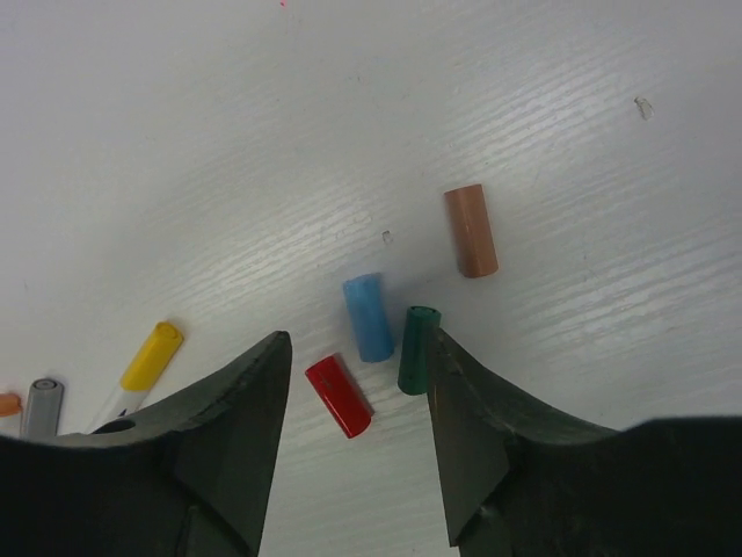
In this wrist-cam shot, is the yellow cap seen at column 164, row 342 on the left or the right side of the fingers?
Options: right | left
left

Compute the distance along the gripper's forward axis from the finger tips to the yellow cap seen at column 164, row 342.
1.9 cm

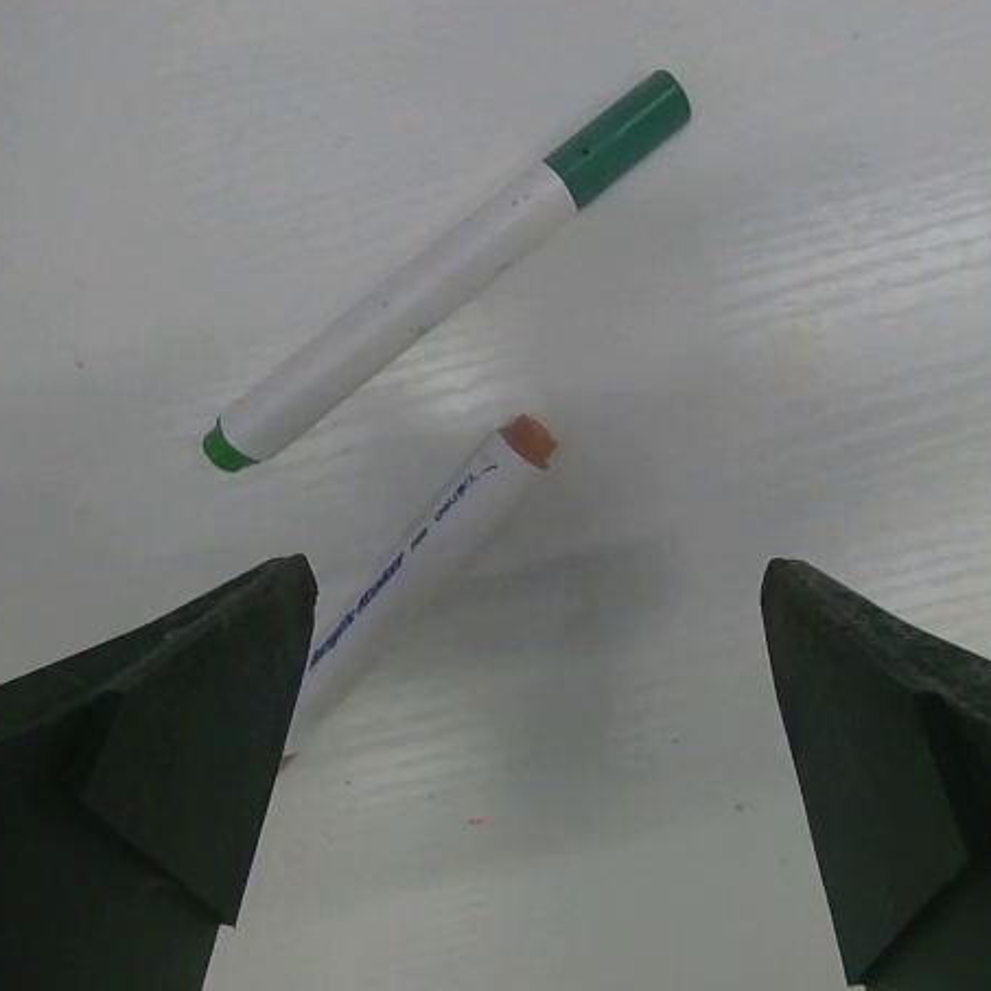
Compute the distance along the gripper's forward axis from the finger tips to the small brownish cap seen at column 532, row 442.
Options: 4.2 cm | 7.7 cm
4.2 cm

